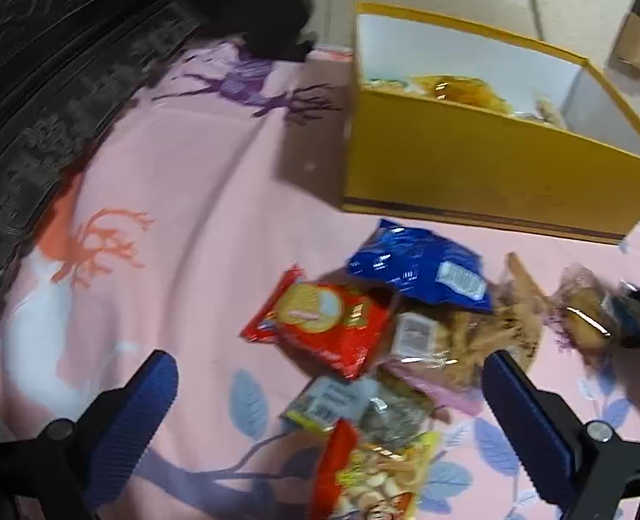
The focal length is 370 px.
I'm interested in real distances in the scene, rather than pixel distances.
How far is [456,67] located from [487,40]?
0.06 metres

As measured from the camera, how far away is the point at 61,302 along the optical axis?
0.816 ft

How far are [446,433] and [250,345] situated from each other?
14.7 cm

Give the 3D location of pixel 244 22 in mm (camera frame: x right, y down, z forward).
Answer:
(-107, -330, 438)

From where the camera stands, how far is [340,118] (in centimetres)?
40.4

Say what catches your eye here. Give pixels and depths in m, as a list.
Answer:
- red-yellow cracker packet (371, 479): 0.182 m
- red biscuit packet (323, 321): 0.231 m
- silver-green packet (359, 406): 0.216 m

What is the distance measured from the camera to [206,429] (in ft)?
0.71

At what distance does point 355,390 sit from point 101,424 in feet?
0.56

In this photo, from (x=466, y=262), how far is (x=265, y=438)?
17.3 cm

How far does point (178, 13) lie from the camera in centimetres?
39.8

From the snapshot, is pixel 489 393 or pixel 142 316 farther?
pixel 142 316

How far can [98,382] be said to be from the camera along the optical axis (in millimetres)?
214

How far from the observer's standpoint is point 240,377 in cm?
23.8

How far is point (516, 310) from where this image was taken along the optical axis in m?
0.23

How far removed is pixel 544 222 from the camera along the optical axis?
1.009 ft

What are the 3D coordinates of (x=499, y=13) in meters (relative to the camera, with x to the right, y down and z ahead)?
(0.270, -0.368, 0.423)

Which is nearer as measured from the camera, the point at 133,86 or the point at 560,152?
the point at 560,152

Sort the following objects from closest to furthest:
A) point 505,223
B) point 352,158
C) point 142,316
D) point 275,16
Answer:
point 142,316 → point 352,158 → point 505,223 → point 275,16
